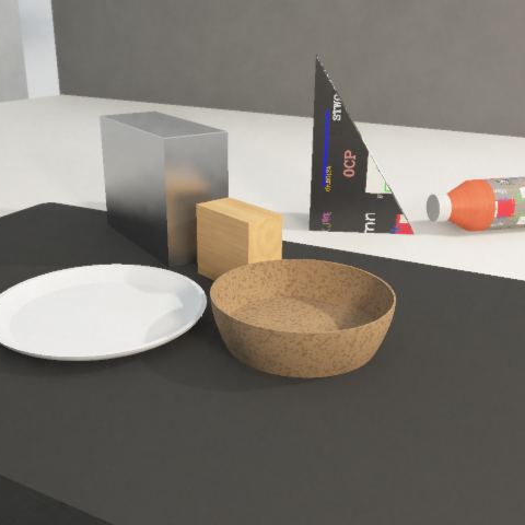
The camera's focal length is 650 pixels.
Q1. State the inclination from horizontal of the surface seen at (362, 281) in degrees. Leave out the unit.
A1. 81

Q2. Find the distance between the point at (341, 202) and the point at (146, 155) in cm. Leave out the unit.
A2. 22.3

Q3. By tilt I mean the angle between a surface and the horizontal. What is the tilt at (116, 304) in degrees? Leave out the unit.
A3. 0

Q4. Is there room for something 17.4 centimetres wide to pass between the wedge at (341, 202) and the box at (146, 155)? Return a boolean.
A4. false

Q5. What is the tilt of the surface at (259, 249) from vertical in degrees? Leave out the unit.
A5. 0

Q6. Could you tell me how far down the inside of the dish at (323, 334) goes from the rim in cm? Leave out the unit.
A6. 2.9

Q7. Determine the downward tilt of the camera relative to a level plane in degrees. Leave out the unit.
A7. 21

